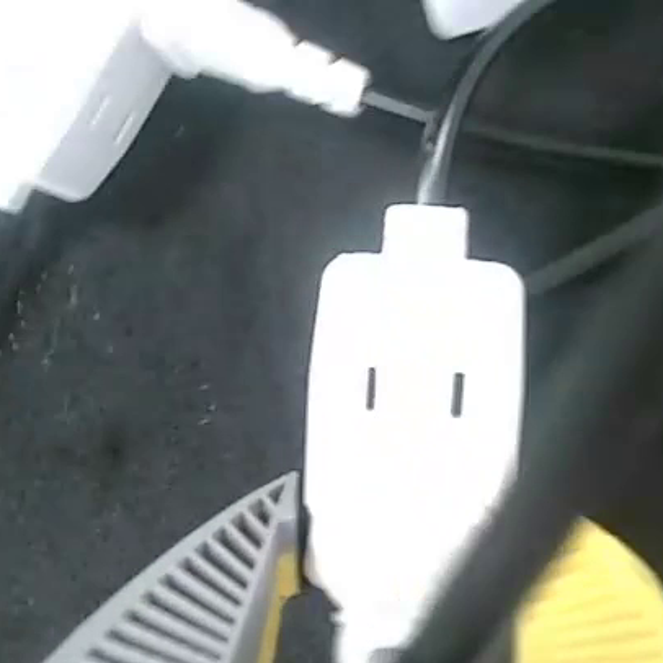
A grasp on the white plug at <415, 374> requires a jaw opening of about 3.1 cm.
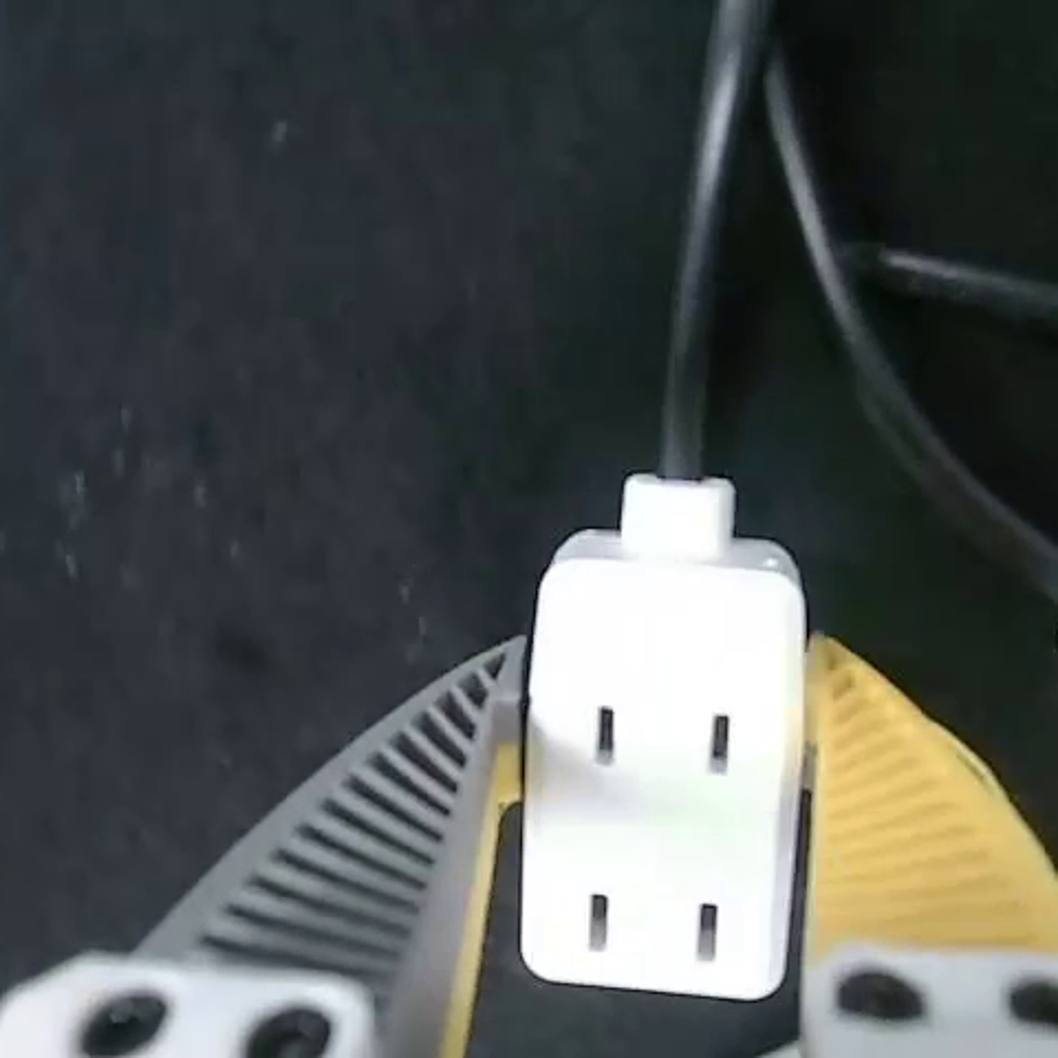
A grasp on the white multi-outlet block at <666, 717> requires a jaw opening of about 2.8 cm.
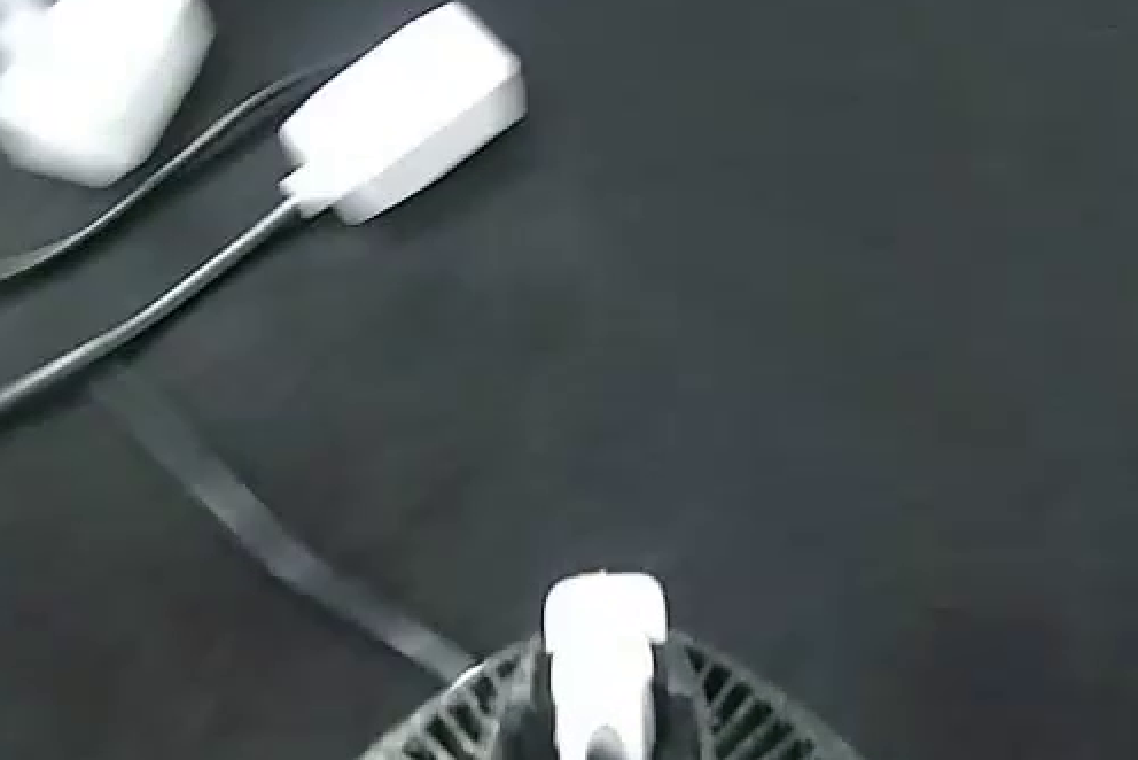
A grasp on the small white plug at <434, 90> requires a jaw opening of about 3.5 cm.
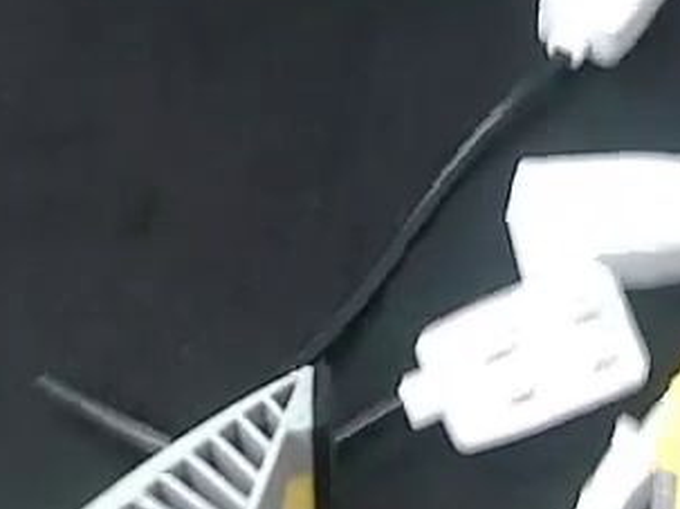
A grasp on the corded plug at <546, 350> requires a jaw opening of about 3.2 cm.
